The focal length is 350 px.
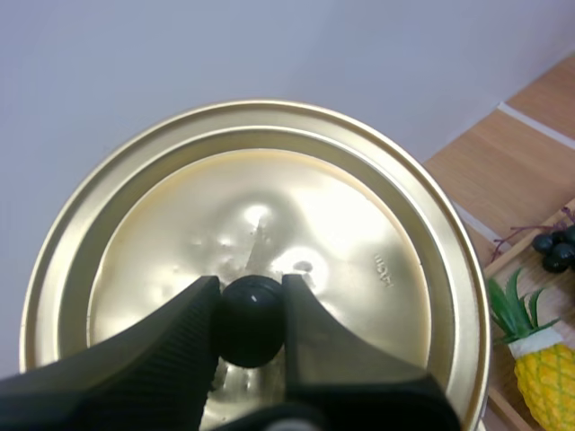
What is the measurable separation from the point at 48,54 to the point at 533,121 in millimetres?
516

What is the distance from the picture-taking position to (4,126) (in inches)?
6.47

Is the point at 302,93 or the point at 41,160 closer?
the point at 41,160

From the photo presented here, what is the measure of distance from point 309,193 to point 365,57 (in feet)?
0.57

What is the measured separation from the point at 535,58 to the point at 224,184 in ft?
1.59

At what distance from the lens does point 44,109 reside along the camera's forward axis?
169mm

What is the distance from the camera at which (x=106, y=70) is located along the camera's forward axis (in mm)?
174

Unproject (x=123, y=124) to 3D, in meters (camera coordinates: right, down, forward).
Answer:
(-0.097, -0.051, 0.198)

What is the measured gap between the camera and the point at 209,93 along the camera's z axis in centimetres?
21.7

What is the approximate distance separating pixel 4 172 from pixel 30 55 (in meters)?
0.06

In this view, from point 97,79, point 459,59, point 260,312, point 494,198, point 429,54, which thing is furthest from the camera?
point 494,198

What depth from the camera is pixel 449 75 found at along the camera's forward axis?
1.179 ft

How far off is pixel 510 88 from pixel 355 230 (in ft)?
1.46

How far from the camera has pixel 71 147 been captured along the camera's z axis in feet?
0.62

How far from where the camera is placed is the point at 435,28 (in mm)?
296

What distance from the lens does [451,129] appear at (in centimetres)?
44.4

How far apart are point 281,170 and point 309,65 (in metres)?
0.13

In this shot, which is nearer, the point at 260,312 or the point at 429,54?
the point at 260,312

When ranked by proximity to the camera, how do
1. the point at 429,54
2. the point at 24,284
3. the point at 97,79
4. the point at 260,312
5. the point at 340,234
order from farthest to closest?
the point at 429,54, the point at 24,284, the point at 97,79, the point at 340,234, the point at 260,312

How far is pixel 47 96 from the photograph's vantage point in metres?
0.17

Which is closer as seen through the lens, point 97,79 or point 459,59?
point 97,79

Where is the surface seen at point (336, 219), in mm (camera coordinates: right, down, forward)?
(18, 2, 151)

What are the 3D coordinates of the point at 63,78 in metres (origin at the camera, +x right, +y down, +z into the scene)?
(-0.110, -0.065, 0.165)
